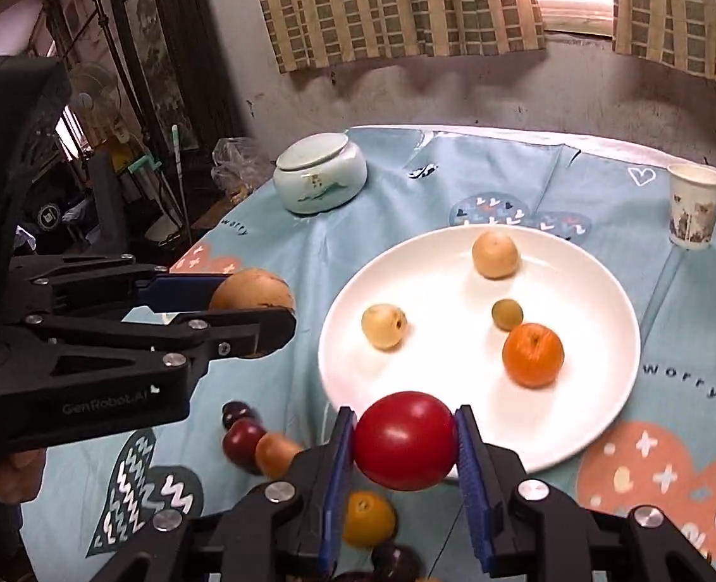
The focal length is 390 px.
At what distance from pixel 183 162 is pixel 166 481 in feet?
5.517

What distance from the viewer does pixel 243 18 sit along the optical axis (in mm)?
1204

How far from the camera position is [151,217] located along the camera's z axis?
2.481 meters

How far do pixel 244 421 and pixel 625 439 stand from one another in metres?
0.284

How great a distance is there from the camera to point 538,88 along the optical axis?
2.870 ft

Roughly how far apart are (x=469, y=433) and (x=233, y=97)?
5.816 ft

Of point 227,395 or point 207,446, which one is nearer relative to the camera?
point 207,446

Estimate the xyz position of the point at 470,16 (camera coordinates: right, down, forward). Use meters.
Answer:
(0.249, -0.685, 0.756)

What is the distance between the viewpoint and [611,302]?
26.5cm

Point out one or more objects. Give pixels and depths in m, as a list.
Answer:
- tomato (405,441): 0.098 m

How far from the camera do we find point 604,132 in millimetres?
841

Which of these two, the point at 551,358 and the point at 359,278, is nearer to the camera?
the point at 551,358

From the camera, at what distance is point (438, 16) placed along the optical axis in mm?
745

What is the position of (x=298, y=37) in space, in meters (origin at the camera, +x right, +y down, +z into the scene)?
(-0.226, -0.851, 1.096)

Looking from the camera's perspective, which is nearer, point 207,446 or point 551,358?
point 551,358

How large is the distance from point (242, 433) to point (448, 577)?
179 mm

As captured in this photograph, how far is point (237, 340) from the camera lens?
0.451 ft

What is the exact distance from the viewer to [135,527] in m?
0.248
